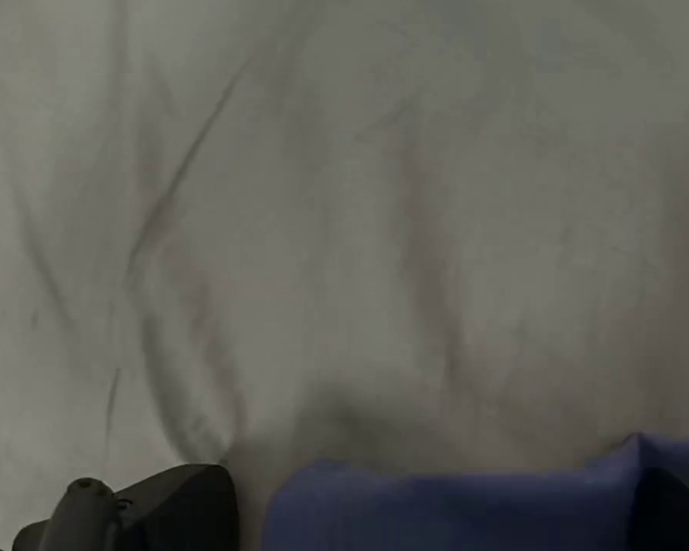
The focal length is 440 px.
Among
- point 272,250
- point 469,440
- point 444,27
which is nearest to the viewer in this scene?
point 469,440

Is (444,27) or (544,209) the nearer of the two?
(544,209)

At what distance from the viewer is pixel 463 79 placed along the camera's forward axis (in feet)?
0.41

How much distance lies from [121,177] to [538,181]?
128mm

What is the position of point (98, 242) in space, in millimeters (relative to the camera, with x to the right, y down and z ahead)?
(-76, -10, 123)

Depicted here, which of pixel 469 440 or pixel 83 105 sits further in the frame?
pixel 83 105

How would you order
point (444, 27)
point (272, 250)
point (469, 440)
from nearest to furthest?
point (469, 440) < point (272, 250) < point (444, 27)

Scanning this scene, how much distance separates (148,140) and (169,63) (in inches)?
1.48

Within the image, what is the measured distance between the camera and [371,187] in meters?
0.12

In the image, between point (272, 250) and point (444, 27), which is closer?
point (272, 250)

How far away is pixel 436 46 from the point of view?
13.3 centimetres

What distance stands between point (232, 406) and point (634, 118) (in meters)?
0.15

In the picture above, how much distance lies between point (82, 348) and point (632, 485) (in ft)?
0.49

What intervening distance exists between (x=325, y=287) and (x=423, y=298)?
0.078ft

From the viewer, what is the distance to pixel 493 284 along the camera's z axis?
0.333 ft

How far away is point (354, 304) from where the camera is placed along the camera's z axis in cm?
10.5

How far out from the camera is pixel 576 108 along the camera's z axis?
118 millimetres

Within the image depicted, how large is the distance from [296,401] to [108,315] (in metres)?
0.06

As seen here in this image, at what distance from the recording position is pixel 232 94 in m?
0.14

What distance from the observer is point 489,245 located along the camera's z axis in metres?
0.10

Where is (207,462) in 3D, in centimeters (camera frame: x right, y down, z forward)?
(-3.4, 4.4, 9.7)

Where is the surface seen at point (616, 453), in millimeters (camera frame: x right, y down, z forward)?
(61, 43, 83)

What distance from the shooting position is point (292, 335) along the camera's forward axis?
104mm
